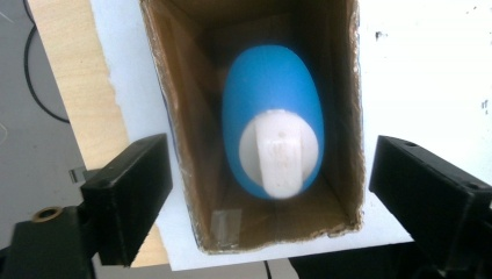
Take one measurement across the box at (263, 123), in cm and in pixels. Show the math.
Physical size: about 9.7 cm
Endpoints: (172, 127), (360, 119)
Apparent size = sqrt((360 - 172)^2 + (127 - 119)^2) = 188 px
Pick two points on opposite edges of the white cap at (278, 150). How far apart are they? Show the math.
Physical size: about 2.8 cm
Endpoints: (248, 124), (308, 176)
Apparent size = sqrt((308 - 248)^2 + (176 - 124)^2) = 79 px
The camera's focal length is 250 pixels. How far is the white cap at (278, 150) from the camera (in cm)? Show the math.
Depth = focal length * physical size / apparent size = 250 * 2.8 / 79 = 8.9 cm
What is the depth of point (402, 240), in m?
0.319
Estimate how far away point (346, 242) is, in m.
0.323
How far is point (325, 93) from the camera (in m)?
0.165
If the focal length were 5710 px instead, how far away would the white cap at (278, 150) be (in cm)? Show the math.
Depth = focal length * physical size / apparent size = 5710 * 2.8 / 79 = 202.4 cm
